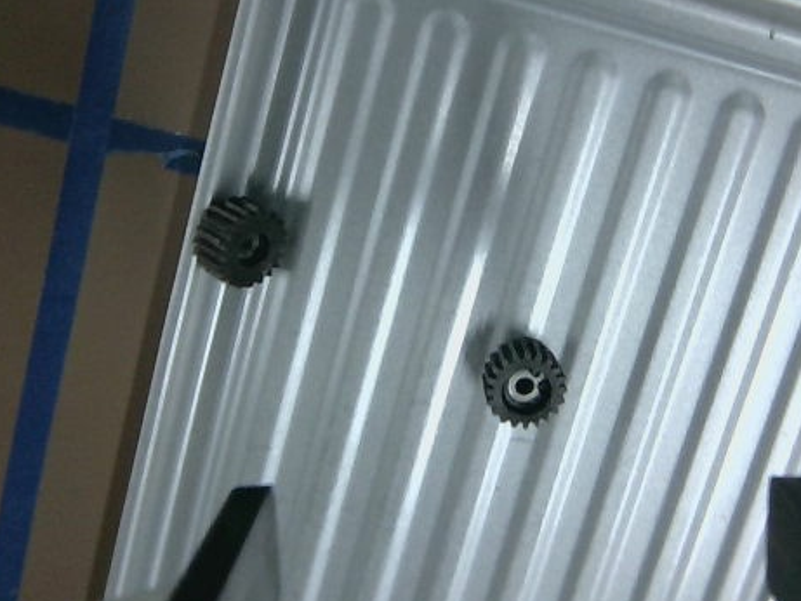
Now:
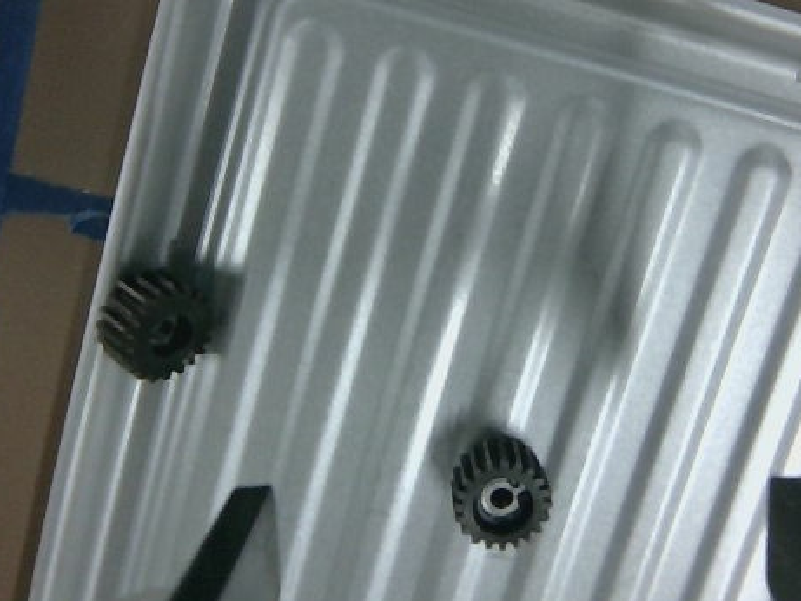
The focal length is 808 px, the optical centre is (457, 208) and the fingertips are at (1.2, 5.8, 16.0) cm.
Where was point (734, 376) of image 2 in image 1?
[717, 285]
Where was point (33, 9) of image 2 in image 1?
out of view
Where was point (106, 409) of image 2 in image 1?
[196, 314]
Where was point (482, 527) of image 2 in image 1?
[509, 409]
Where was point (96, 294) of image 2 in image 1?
[191, 216]
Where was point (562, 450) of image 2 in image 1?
[574, 348]
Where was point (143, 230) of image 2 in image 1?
[228, 164]
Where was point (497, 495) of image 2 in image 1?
[521, 383]
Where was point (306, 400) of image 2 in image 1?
[361, 308]
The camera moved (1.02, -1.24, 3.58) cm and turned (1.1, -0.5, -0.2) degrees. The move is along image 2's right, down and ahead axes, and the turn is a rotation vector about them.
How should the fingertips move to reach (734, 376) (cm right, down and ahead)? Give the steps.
Same point in image 1: (717, 285)
Lens distortion: small
Corrected for the turn = (717, 285) rotated by (-1.1, 0.5, 0.2) degrees = (725, 302)
Shift in y = 302 - 376 = -74 px
Pixels from centre = 302 - 208 = 94 px
Depth = (focal length * move down - pixels from centre * move ahead) / shift = (808 * (-1.24) - 94 * 3.58) / (-74) = (-1001.92 - 336.52) / (-74) = -1338.44 / (-74) = 18.1 cm
Right of the camera = (x - centre x) * depth / focal length = (734 - 457) * 18.1 / 808 = 6.2 cm
Down from the camera = (y - centre y) * depth / focal length = (376 - 208) * 18.1 / 808 = 3.8 cm
Offset = (right, down, depth) - fingertips = (6.2, 3.8, 18.1) - (1.2, 5.8, 16.0) = (5.0, -2.0, 2.1) cm
Between the fingers? no
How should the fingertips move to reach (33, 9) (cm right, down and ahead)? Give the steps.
Same point in image 1: out of view, so can't triangulate
Depth ~ 17.3 cm
Right of the camera = (x - centre x) * depth / focal length = (33 - 457) * 17.3 / 808 = -9.1 cm
Down from the camera = (y - centre y) * depth / focal length = (9 - 208) * 17.3 / 808 = -4.3 cm
Offset = (right, down, depth) - fingertips = (-9.1, -4.3, 17.3) - (1.2, 5.8, 16.0) = (-10.3, -10.1, 1.3) cm
Between the fingers? no
